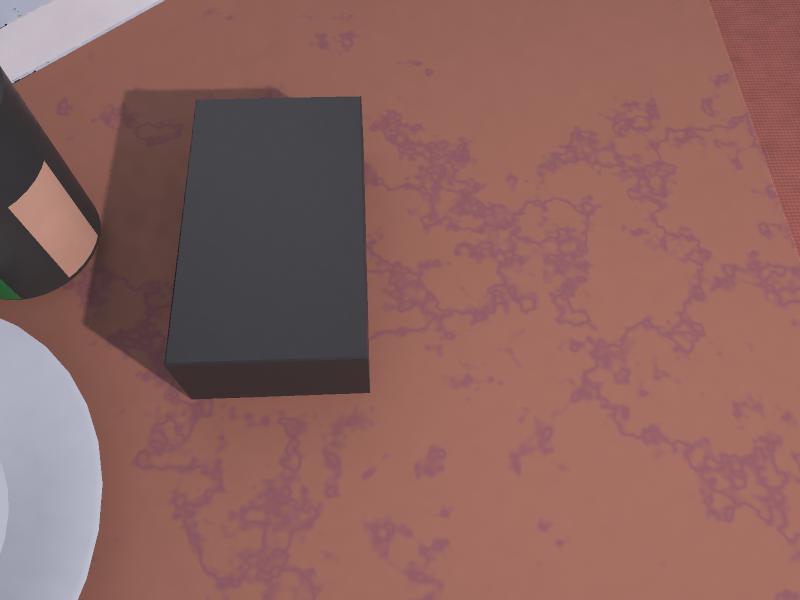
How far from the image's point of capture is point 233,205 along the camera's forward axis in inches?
12.01

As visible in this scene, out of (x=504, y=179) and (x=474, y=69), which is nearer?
(x=504, y=179)

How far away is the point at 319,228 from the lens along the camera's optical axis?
300mm

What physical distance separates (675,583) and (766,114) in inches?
56.73

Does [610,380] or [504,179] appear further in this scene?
[504,179]

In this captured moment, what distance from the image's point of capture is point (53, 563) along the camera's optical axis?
26.4 centimetres

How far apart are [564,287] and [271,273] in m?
0.15

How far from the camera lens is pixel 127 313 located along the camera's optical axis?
0.33m

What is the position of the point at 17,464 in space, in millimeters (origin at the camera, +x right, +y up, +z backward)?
(-164, -71, -289)

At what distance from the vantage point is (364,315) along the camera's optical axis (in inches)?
11.09

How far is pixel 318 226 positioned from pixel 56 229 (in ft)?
0.39

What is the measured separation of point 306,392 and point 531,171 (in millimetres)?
174

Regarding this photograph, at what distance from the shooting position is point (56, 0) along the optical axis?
14.96 inches

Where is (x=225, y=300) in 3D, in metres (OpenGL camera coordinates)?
(-0.074, 0.000, -0.284)

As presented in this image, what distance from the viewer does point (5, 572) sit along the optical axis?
0.27 meters

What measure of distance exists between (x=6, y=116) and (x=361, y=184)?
0.14 metres

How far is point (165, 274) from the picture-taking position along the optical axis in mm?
339

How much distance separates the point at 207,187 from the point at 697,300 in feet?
0.81

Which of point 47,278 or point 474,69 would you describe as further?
point 474,69

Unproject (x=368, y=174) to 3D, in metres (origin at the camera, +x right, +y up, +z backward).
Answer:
(-0.017, 0.069, -0.369)

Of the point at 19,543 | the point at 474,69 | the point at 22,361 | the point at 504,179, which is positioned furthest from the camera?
the point at 474,69

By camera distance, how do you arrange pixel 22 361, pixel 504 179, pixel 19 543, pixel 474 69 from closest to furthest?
1. pixel 19 543
2. pixel 22 361
3. pixel 504 179
4. pixel 474 69

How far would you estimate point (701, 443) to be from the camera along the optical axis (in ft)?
1.00
